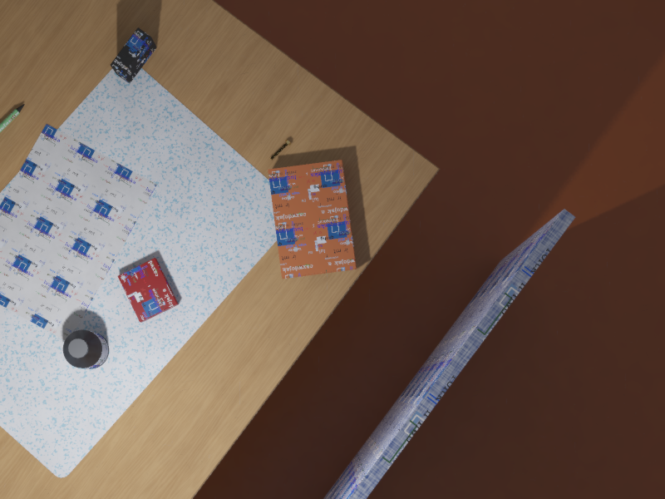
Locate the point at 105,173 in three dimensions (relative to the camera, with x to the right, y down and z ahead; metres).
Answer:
(-0.375, -0.125, 3.017)

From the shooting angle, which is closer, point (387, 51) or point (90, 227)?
point (90, 227)

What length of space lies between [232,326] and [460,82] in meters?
0.930

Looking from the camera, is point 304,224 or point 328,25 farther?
point 328,25

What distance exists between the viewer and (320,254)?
9.759 ft

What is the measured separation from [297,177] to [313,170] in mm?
29

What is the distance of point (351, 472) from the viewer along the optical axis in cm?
319.9

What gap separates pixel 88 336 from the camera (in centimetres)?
288.1

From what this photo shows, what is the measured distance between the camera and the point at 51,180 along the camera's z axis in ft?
9.897

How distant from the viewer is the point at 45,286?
300.3 centimetres

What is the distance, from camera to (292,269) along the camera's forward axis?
297.3 centimetres

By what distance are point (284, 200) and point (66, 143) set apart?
1.232 feet

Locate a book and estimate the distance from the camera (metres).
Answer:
[312, 219], 2.979 metres

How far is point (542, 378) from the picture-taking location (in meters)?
3.638

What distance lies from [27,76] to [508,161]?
1.077m

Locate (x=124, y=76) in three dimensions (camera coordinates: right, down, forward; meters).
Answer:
(-0.338, -0.280, 2.970)

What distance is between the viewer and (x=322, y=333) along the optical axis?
364.7 centimetres
